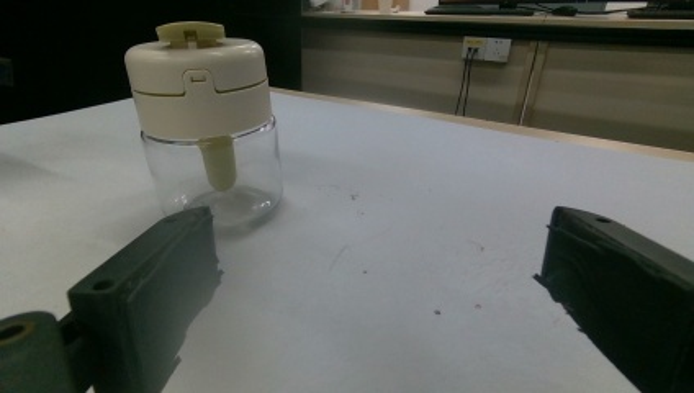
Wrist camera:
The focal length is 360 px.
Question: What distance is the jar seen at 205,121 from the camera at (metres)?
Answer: 0.199 m

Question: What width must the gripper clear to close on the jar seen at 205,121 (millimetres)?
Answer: 79 mm

